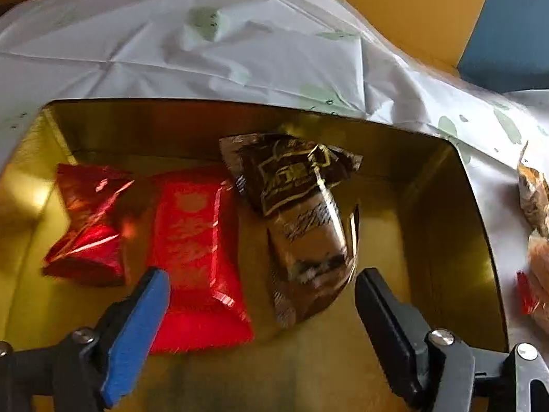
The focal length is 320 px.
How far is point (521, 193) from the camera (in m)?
0.223
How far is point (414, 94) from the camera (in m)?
0.274
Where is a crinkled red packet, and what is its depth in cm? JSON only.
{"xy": [196, 218], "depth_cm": 17.4}
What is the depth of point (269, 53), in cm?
29.3
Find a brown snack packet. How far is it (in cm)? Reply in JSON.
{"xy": [285, 176], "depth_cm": 17.0}
